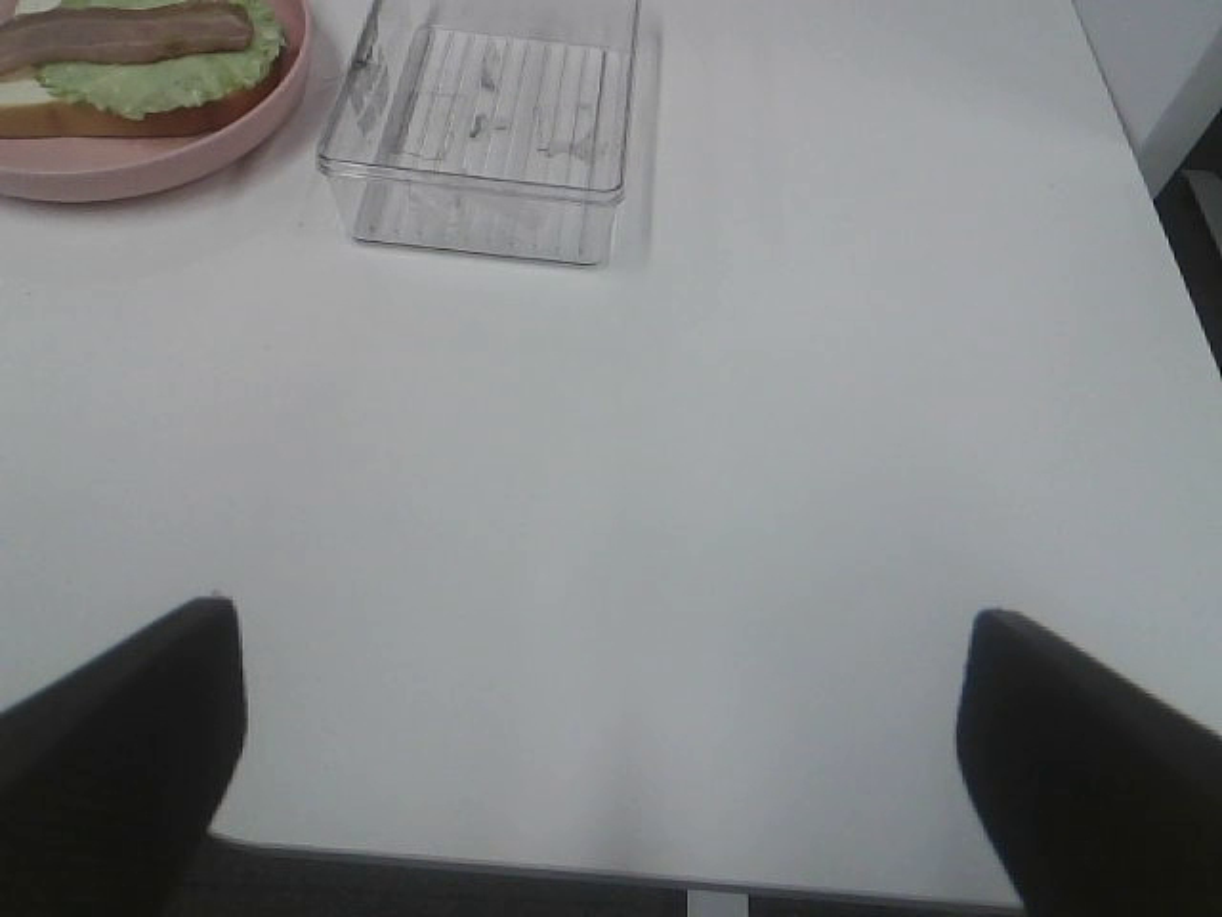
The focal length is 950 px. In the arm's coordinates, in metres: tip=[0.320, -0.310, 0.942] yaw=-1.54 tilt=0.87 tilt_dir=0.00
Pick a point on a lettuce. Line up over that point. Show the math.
Lettuce: pixel (128, 90)
Where the gripper would land: (574, 843)
Offset right in the picture ~ -0.210 m
Offset up in the picture ~ 0.323 m
Picture right, in the arm's axes = (cos(yaw), sin(yaw)) = (cos(-1.54), sin(-1.54)) = (0.031, -1.000)
Picture up, in the arm's axes = (-sin(yaw), cos(yaw)) = (1.000, 0.031)
Move = offset right * picture right + offset up * picture up = -0.210 * (0.031, -1.000) + 0.323 * (1.000, 0.031) = (0.316, 0.220) m
Target = tip + move = (0.320, -0.310) + (0.316, 0.220) = (0.636, -0.090) m
Distance to move = sqrt(0.316**2 + 0.220**2) = 0.385 m
Lined up to begin with (within 0.02 m)? 0.385 >= 0.02, so no
